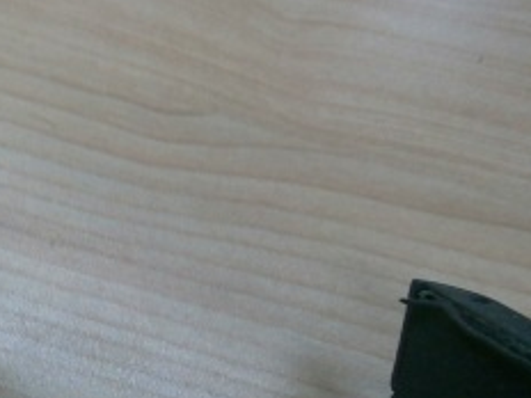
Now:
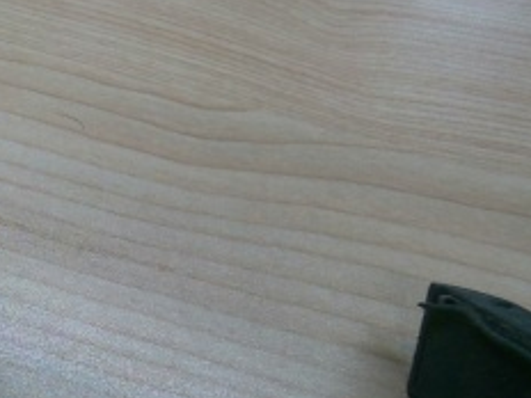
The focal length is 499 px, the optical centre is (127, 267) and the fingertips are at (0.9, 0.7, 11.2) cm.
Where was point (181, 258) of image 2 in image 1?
[143, 251]
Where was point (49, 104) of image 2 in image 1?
[22, 106]
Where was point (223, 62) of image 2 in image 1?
[183, 69]
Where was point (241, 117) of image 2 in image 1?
[198, 121]
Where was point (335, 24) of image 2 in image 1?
[286, 33]
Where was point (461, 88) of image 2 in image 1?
[394, 96]
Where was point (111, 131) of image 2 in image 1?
[80, 133]
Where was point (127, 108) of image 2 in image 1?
[95, 112]
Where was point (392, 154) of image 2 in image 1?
[331, 157]
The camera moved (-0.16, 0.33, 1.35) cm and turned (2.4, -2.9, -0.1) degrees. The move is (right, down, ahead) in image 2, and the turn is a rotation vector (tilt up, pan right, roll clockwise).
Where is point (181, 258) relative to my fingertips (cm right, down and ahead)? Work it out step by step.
Match in image 1: (143, 251)
Lens distortion: small
Without the rotation = (143, 251) rotated by (-2.4, 2.9, 0.1) degrees = (168, 272)
Parallax in y = 272 − 258 = 14 px
Pixels from centre = 272 − 267 = 5 px
Depth = (focal length × move down − pixels from centre × move ahead) / parallax = (499 × 0.33 − 5 × 1.35) / 14 = (164.67 − 6.75) / 14 = 157.92 / 14 = 11.3 cm
Right of the camera = (x − centre x) × depth / focal length = (181 − 127) × 11.3 / 499 = 1.2 cm
Down from the camera = (y − centre y) × depth / focal length = (258 − 267) × 11.3 / 499 = -0.2 cm
Offset = (right, down, depth) − fingertips = (1.2, -0.2, 11.3) − (0.9, 0.7, 11.2) = (0.3, -0.9, 0.1) cm
Between the fingers? yes
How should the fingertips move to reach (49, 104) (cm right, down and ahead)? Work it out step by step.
Match in image 1: (22, 106)
Lens distortion: small
Without the rotation = (22, 106) rotated by (-2.4, 2.9, 0.1) degrees = (50, 130)
Parallax in y = 130 − 104 = 26 px
Pixels from centre = 130 − 267 = -137 px
Depth = (focal length × move down − pixels from centre × move ahead) / parallax = (499 × 0.33 − (-137) × 1.35) / 26 = (164.67 − (-184.95)) / 26 = 349.62 / 26 = 13.4 cm
Right of the camera = (x − centre x) × depth / focal length = (49 − 127) × 13.4 / 499 = -2.1 cm
Down from the camera = (y − centre y) × depth / focal length = (104 − 267) × 13.4 / 499 = -4.4 cm
Offset = (right, down, depth) − fingertips = (-2.1, -4.4, 13.4) − (0.9, 0.7, 11.2) = (-3.0, -5.1, 2.2) cm
Between the fingers? no
